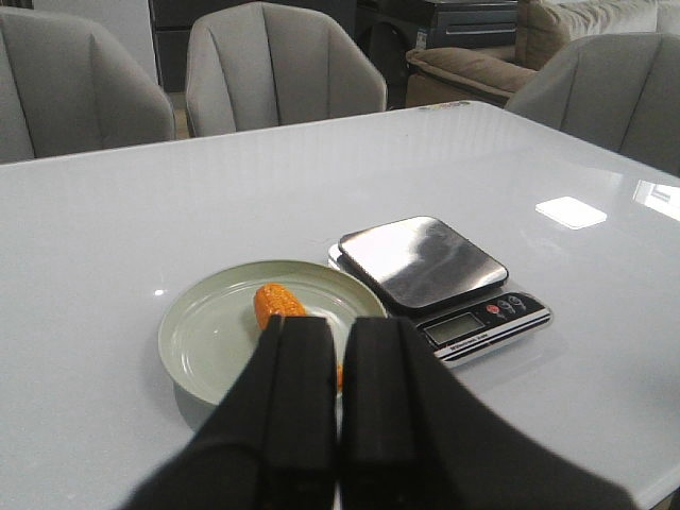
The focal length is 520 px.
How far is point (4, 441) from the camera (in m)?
0.378
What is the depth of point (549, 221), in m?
0.704
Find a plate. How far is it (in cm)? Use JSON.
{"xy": [201, 330], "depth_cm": 46.6}
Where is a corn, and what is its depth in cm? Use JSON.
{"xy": [278, 302], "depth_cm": 45.7}
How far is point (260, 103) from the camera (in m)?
1.250
